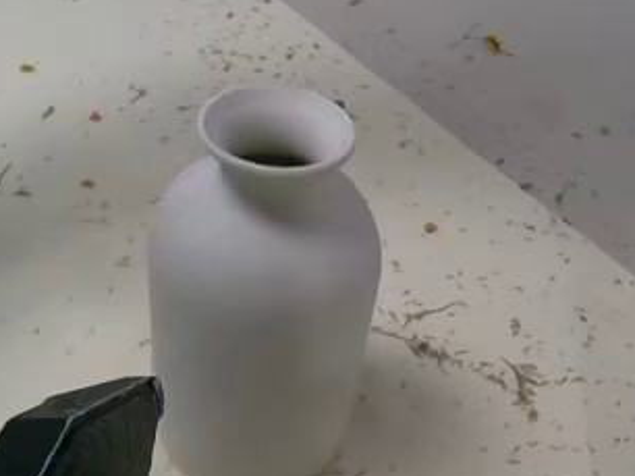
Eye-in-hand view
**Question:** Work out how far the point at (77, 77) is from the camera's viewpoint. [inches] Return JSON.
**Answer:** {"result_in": 19.9}

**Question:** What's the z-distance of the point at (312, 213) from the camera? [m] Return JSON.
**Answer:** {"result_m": 0.240}

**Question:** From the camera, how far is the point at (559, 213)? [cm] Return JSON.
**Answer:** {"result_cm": 47.5}

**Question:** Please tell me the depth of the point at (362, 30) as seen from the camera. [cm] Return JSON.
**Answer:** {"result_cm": 61.4}

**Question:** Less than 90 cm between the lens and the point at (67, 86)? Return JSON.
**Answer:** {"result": true}

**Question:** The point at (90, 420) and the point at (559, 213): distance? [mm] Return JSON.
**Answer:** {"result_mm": 428}

